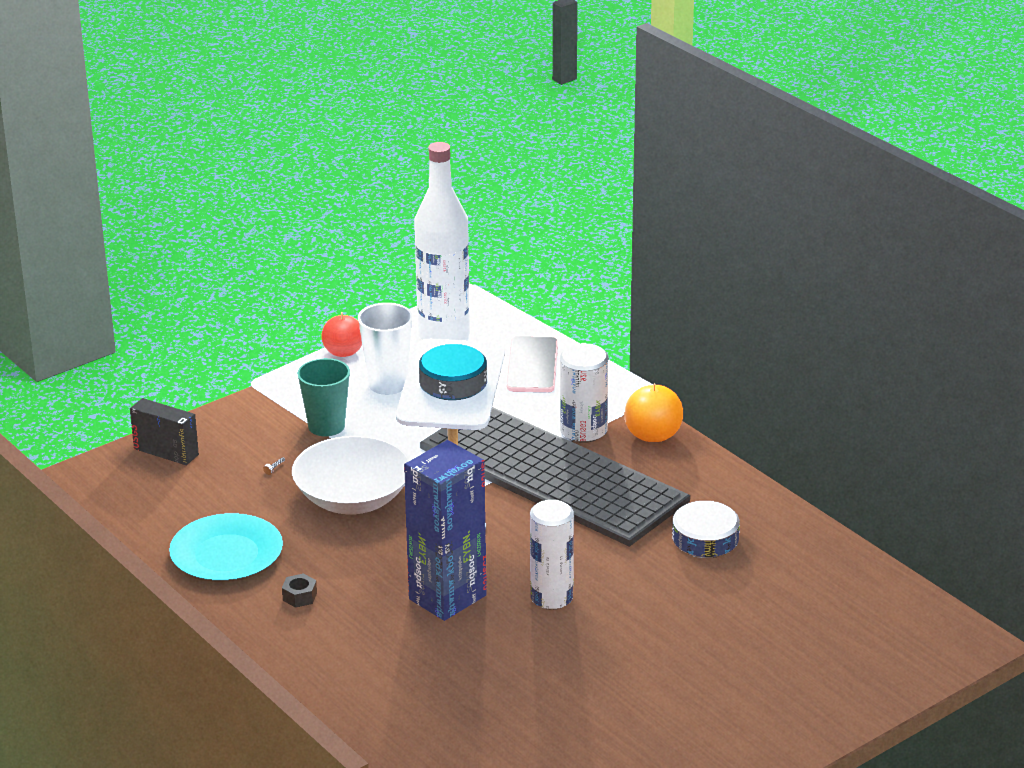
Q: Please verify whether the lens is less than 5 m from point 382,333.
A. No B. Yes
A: B.
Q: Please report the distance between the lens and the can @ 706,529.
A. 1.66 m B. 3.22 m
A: B.
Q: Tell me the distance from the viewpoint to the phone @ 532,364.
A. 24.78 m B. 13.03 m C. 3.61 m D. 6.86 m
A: C.
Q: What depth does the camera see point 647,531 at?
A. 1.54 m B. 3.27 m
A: B.
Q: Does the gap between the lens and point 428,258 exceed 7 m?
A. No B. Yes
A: A.
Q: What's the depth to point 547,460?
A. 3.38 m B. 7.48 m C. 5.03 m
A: A.
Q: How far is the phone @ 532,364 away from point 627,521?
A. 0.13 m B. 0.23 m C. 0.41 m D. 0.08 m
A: C.
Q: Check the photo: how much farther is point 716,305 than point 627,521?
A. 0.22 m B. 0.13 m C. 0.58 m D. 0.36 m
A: C.
